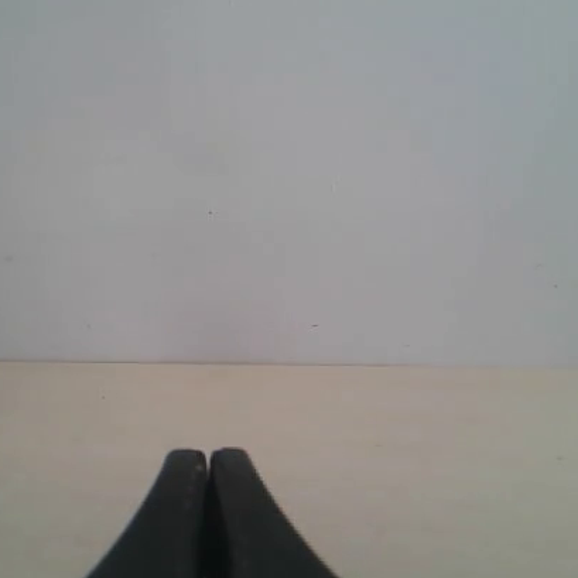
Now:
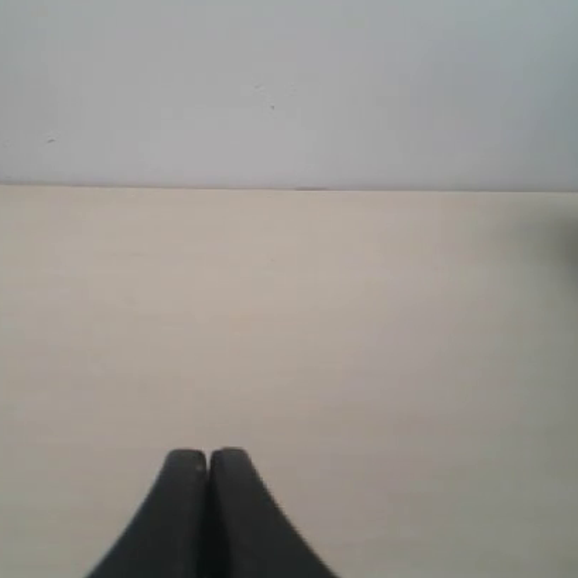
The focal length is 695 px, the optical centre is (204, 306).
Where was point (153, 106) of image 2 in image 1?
[421, 291]
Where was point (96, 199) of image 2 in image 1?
[363, 382]
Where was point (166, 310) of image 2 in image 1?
[451, 521]
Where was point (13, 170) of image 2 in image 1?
[281, 352]
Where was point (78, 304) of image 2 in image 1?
[355, 508]
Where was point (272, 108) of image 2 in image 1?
[555, 287]
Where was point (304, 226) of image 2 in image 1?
out of view
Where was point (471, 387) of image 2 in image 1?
out of view
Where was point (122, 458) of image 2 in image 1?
out of view
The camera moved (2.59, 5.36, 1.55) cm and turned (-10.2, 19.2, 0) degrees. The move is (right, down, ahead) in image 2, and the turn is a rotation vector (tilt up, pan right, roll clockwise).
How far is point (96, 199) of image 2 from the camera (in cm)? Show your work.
Same point in image 1: (363, 382)
Lens distortion: small
With the camera's turn undone = (363, 382) rotated by (10.2, -19.2, 0) degrees = (126, 256)
Parallax in y = 256 − 199 = 57 px
Pixels from centre = 256 − 306 = -50 px
Depth = (focal length × move down − pixels from centre × move ahead) / parallax = (695 × 5.36 − (-50) × 1.55) / 57 = (3725.2 − (-77.5)) / 57 = 3802.7 / 57 = 66.7 cm
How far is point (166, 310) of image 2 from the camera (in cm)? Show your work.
Same point in image 1: (451, 521)
Lens distortion: small
With the camera's turn undone = (451, 521) rotated by (10.2, -19.2, 0) degrees = (204, 382)
Parallax in y = 382 − 310 = 72 px
Pixels from centre = 382 − 306 = 76 px
Depth = (focal length × move down − pixels from centre × move ahead) / parallax = (695 × 5.36 − 76 × 1.55) / 72 = (3725.2 − 117.8) / 72 = 3607.4 / 72 = 50.1 cm
